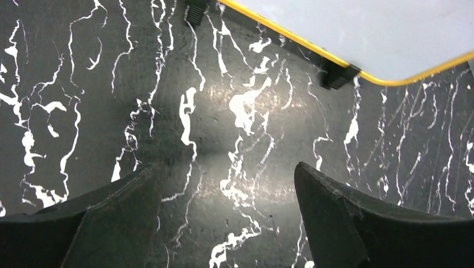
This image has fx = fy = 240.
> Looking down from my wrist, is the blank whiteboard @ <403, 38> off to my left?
nope
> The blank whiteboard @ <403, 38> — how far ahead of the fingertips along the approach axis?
~3.5 in
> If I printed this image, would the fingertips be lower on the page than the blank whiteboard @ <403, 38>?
yep
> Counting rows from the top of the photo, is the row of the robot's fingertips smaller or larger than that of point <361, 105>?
larger
